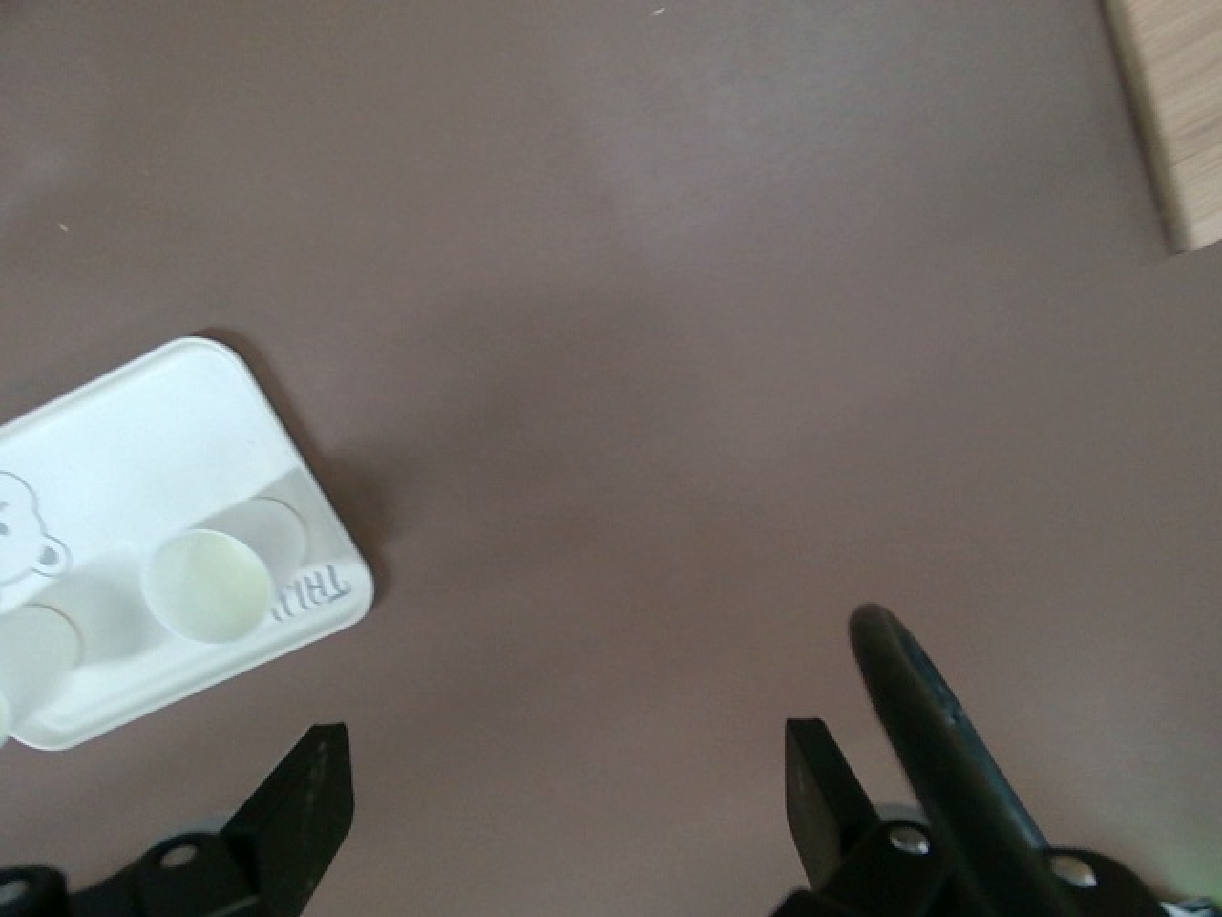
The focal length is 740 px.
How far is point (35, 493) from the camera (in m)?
0.499
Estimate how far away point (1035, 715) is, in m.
0.556
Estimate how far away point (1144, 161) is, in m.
0.443
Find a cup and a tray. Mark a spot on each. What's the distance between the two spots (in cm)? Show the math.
Cup: at (207, 583), depth: about 44.0 cm
Tray: at (134, 440), depth: about 48.7 cm
Offset across the image: about 11.5 cm
Depth offset = 48.7 - 44.0 = 4.7 cm
Total distance = sqrt(offset across the image^2 + depth offset^2) = sqrt(11.5^2 + 4.7^2) = 12.4 cm
